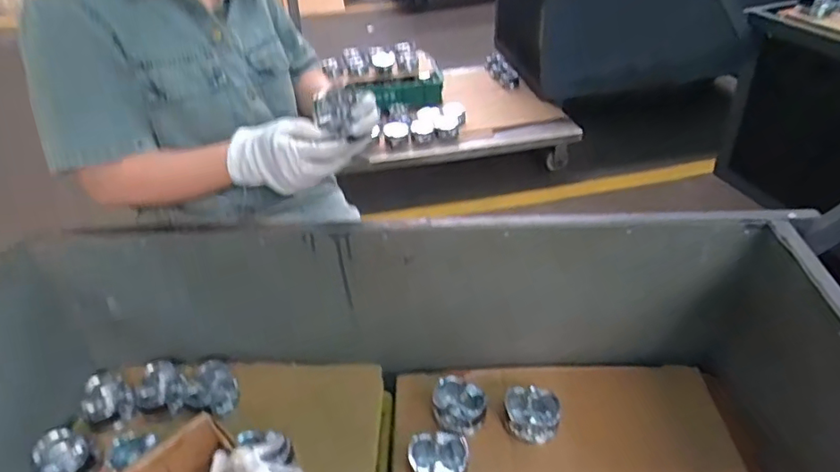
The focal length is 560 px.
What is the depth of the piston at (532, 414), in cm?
84.8
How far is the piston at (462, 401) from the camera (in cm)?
86.7
